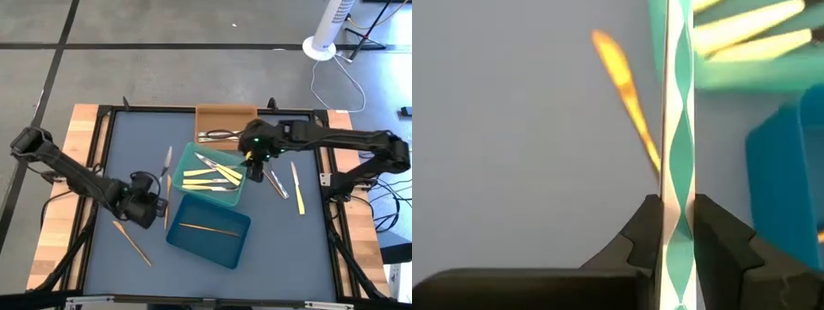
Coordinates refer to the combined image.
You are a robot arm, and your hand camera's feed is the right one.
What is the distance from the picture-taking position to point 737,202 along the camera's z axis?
0.213 m

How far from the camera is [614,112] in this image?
211 millimetres

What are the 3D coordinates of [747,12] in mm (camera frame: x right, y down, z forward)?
(105, -115, 233)

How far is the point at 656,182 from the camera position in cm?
20.8

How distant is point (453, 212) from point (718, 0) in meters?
0.244

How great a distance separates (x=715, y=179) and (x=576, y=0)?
162 millimetres

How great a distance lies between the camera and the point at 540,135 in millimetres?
206

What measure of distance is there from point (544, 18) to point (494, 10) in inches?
1.32

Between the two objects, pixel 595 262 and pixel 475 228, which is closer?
pixel 595 262

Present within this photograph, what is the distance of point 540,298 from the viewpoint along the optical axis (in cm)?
3.7

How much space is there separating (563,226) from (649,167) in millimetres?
70

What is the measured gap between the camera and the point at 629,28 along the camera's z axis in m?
0.219

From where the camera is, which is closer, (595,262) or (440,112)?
(595,262)

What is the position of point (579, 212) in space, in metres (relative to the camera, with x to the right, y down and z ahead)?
(-0.025, 0.038, 0.203)

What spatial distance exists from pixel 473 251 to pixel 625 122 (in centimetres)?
12.7

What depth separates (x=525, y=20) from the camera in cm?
21.3

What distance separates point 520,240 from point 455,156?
0.222 feet

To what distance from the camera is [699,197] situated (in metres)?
0.101

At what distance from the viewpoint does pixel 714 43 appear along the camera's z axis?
21.5cm

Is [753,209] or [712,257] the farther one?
[753,209]

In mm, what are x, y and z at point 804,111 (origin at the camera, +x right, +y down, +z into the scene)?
(135, -32, 204)
